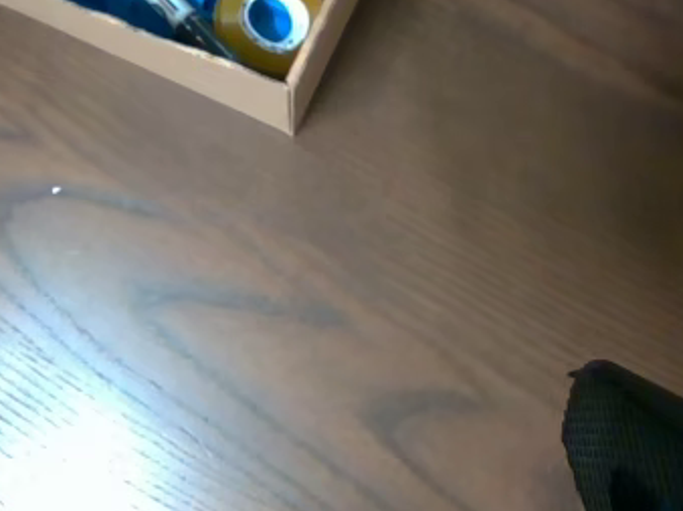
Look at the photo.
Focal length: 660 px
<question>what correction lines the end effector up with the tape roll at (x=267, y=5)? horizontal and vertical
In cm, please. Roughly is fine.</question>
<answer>right 1 / up 1</answer>
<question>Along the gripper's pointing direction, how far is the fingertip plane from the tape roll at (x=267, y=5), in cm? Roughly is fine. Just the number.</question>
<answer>27</answer>
